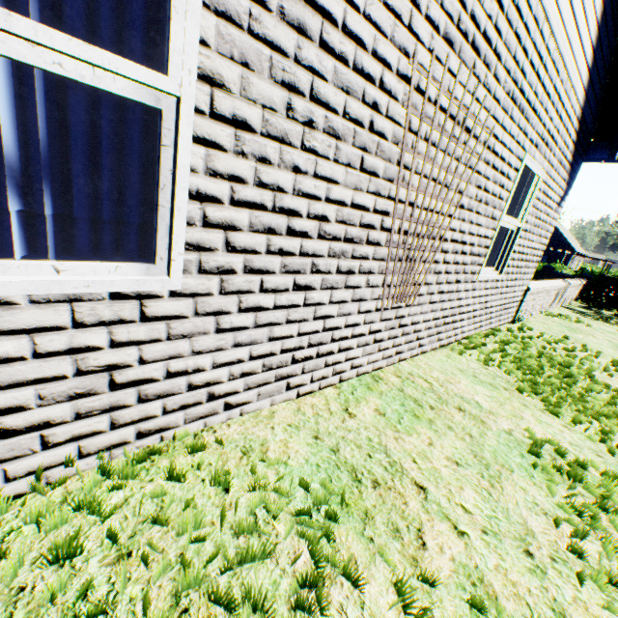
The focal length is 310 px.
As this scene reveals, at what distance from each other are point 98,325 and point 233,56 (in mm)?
1278

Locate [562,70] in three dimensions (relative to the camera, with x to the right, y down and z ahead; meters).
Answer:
(2.90, -2.73, 3.53)

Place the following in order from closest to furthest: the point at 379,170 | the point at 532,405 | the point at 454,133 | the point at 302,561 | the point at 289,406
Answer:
the point at 302,561 → the point at 379,170 → the point at 289,406 → the point at 454,133 → the point at 532,405

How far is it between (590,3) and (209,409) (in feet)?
18.4

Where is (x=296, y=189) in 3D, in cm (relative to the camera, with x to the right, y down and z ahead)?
(-7, -68, 175)

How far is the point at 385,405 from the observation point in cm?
261

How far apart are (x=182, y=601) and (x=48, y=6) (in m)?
2.17

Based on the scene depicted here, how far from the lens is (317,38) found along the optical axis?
1504mm

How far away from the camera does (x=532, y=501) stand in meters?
1.87

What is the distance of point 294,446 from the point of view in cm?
189

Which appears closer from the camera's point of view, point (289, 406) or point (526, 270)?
point (289, 406)

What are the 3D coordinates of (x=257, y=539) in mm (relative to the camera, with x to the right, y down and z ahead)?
(-210, 938, 1259)

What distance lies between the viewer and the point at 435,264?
3242 mm

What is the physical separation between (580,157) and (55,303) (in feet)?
24.9

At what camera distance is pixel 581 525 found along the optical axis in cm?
162

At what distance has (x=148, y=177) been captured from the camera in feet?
5.16

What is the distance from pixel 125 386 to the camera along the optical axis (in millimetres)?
1516

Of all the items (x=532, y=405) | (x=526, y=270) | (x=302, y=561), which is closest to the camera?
(x=302, y=561)

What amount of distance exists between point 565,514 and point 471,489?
1.83 feet

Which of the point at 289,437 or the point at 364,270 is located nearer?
the point at 289,437

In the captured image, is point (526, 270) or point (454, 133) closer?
point (454, 133)

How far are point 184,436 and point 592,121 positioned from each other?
24.1 feet

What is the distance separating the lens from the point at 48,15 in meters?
1.18
